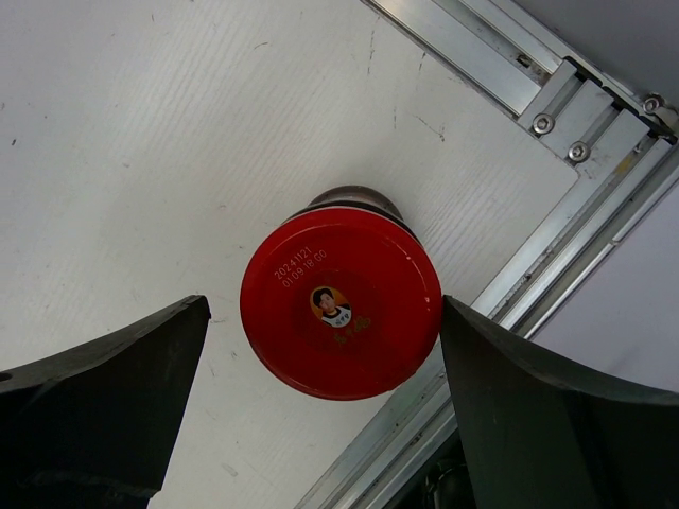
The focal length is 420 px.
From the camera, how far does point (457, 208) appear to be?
0.256m

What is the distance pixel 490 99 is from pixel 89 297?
0.291 m

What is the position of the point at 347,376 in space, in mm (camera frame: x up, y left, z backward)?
(-38, -3, -136)

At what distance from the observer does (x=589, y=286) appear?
260mm

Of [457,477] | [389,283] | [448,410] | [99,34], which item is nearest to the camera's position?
[389,283]

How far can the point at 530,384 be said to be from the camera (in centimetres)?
8.0

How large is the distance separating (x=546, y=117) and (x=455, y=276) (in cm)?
11.3

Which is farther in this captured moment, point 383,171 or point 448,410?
point 448,410

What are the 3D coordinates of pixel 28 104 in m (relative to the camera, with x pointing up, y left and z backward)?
(0.098, 0.195, -0.256)

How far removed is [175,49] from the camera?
244 millimetres

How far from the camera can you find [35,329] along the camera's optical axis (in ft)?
0.958

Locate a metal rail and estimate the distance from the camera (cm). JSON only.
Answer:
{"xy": [594, 180], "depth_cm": 25.9}

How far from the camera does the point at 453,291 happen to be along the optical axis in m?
0.268

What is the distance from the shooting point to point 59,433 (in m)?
0.072

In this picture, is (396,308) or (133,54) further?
(133,54)

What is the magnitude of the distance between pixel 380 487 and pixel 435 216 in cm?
20.8

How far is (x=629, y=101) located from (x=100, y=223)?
0.343 metres

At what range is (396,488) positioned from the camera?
1.015 feet
